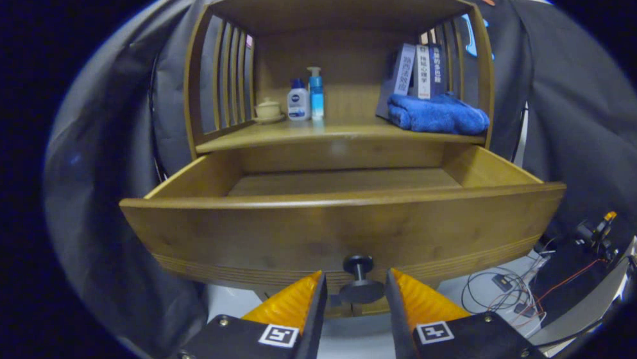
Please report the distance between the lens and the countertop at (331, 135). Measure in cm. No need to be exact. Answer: Approximately 32 centimeters
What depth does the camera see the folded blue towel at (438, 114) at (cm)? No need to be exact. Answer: Approximately 30 centimeters
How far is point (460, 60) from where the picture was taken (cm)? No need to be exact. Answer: Approximately 32 centimeters
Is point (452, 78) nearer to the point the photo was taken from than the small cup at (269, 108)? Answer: Yes
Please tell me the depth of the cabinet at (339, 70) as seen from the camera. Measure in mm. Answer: Approximately 582 millimeters
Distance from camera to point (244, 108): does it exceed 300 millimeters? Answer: Yes
